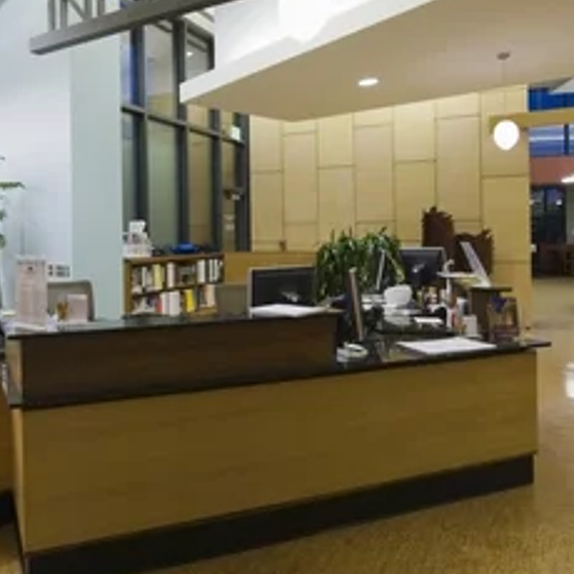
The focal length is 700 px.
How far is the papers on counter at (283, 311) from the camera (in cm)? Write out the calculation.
Edge pixels: (249, 310), (325, 311)
Actual span ~ 38.2 cm
Span in the image = sqrt((325 - 249)**2 + (311 - 310)**2) = 76 px
Distance from the camera = focal length * actual span / span in the image = 700 * 38.2 / 76 = 351.8 cm
